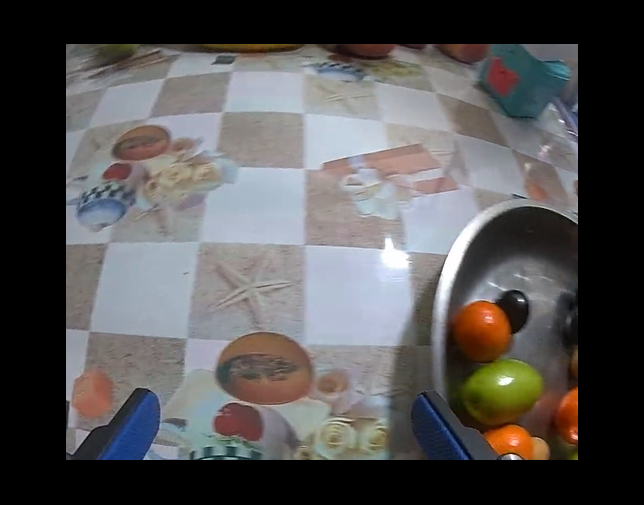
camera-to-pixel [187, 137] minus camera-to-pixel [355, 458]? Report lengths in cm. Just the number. 8.6
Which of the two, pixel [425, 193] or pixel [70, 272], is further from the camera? pixel [425, 193]
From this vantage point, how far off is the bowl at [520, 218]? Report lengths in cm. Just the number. 21.2
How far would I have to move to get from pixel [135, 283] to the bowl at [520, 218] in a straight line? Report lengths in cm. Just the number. 26.5
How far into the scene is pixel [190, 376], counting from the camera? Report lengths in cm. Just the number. 16.2
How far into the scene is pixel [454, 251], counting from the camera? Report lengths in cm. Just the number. 18.2
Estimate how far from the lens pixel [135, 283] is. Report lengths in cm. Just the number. 18.2
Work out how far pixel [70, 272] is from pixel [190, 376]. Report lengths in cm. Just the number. 11.5
